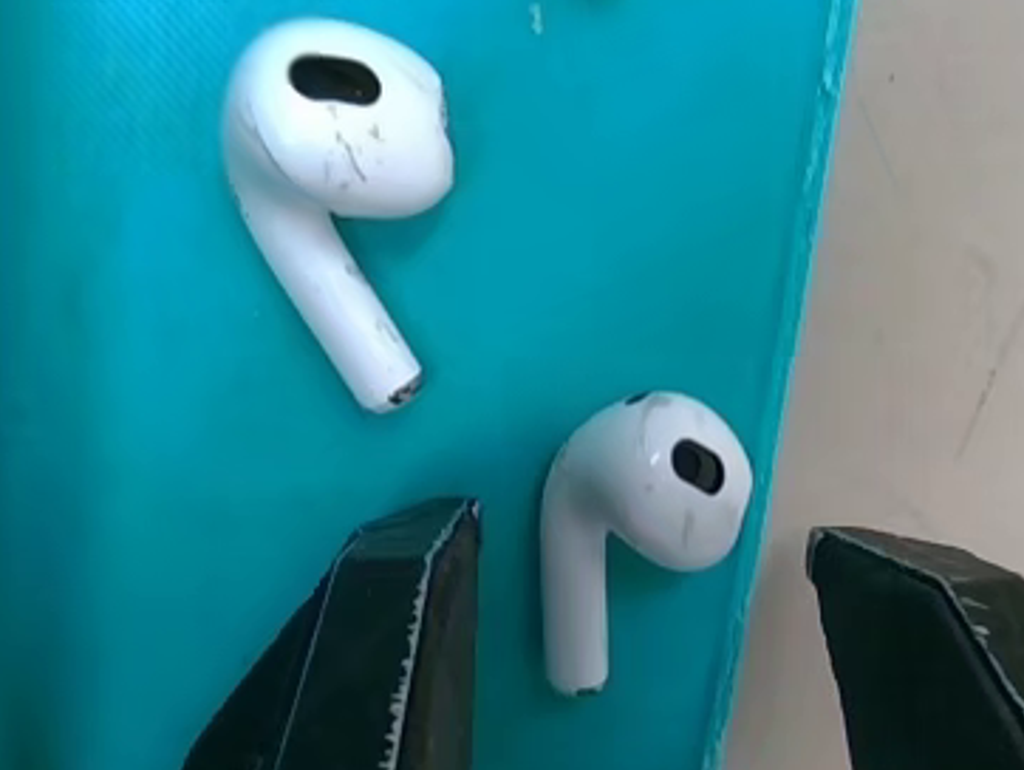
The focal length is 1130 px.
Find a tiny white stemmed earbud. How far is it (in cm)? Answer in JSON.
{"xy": [657, 477], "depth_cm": 9.2}
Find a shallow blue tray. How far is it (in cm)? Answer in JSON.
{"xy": [86, 462], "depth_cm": 9.7}
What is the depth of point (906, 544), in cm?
10.1
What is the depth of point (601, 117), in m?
0.10
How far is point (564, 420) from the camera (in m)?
0.10
